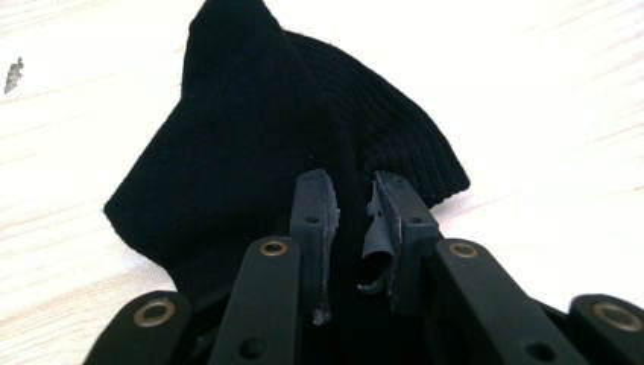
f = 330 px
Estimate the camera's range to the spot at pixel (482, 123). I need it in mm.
123 mm

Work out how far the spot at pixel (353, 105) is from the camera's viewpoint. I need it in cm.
10.5 cm

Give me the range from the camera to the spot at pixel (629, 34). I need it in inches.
5.2 in

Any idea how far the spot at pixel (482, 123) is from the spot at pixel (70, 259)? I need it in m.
0.155 m

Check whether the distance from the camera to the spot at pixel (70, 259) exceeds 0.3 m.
no

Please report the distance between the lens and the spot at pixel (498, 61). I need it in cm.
13.0 cm

